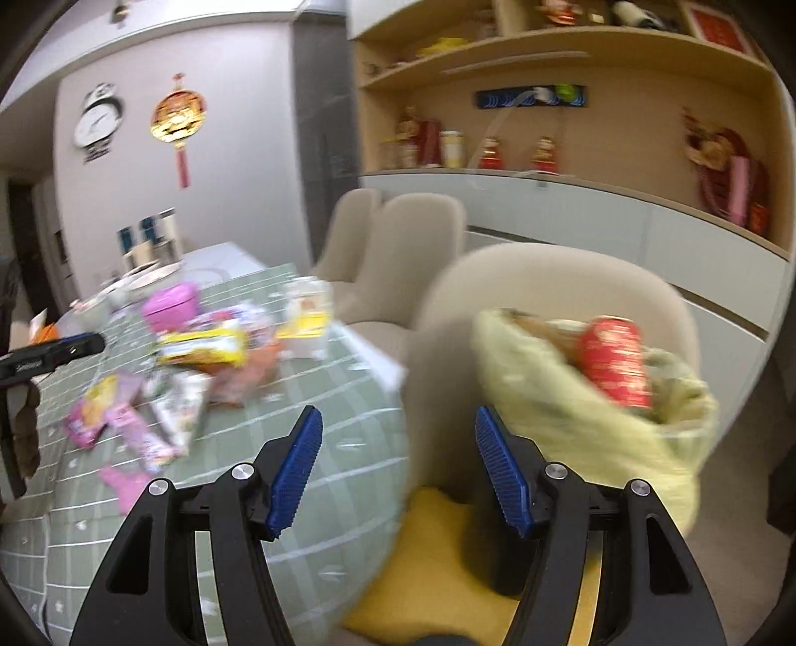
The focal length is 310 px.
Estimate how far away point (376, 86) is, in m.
1.103
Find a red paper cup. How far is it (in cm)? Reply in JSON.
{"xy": [617, 362], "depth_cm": 19.4}
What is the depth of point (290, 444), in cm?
8.9
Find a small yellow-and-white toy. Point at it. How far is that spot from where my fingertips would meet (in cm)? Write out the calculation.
Where the fingertips would meet: at (401, 419), depth ≈ 12.9 cm
Small yellow-and-white toy: at (309, 318), depth ≈ 36.6 cm
Ahead = object depth - fingertip depth = 36.6 - 12.9 = 23.7 cm
Right of the fingertips ≈ -11.1 cm
Down from the fingertips ≈ -5.6 cm
Total distance = sqrt(ahead^2 + right^2 + down^2) = sqrt(23.7^2 + (-11.1)^2 + (-5.6)^2) = 26.8 cm
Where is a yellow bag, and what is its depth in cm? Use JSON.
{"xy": [597, 397], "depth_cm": 14.6}
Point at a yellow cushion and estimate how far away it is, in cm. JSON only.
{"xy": [447, 556], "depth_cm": 30.9}
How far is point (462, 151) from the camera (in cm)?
115.3
